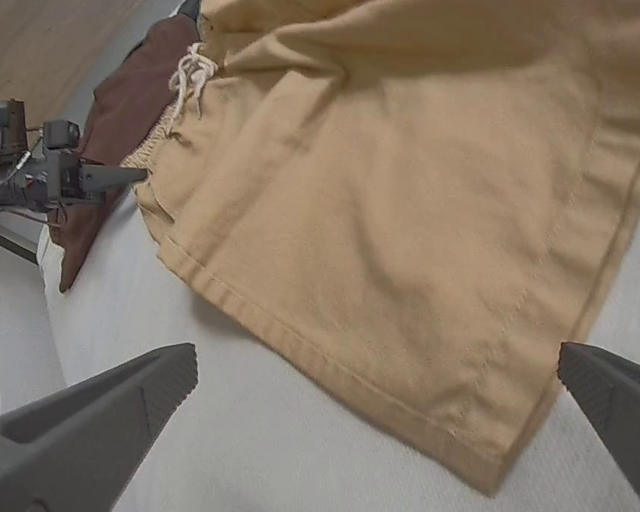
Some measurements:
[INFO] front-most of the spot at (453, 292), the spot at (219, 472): the spot at (453, 292)
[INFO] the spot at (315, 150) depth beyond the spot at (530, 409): 12 centimetres
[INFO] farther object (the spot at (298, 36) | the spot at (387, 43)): the spot at (298, 36)
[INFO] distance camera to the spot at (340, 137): 22 centimetres
